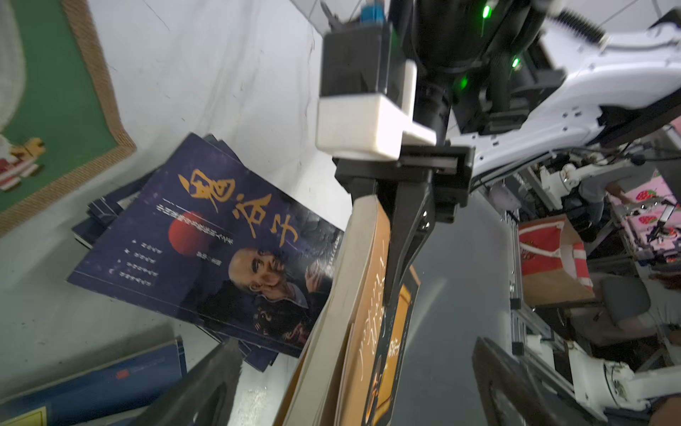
Question: how much do we shift the wrist sideways to center the fingers on the navy book located at (216, 252)
Answer in metres.
Answer: 0.129m to the left.

Question: How far should I advance the hand so its fingertips are level with the navy book located at (216, 252) in metres?
Answer: Around 0.124m.

